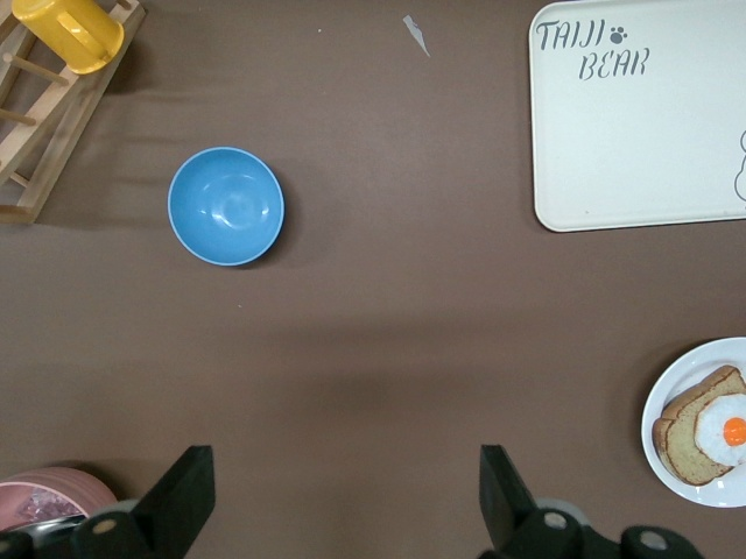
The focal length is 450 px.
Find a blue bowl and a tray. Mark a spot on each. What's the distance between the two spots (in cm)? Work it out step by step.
Blue bowl: pixel (226, 204), depth ≈ 55.8 cm
Tray: pixel (638, 101), depth ≈ 53.9 cm
Gap across the image ≈ 51.5 cm
Depth gap = 55.8 − 53.9 = 1.9 cm
Total distance = √(gap across the image² + depth gap²) = √(51.5² + 1.9²) = 51.5 cm
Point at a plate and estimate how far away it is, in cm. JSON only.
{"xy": [724, 492], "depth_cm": 56.7}
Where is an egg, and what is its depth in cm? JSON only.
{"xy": [720, 422], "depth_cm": 54.9}
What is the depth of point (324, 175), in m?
0.559
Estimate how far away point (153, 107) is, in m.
0.554
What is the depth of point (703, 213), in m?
0.551
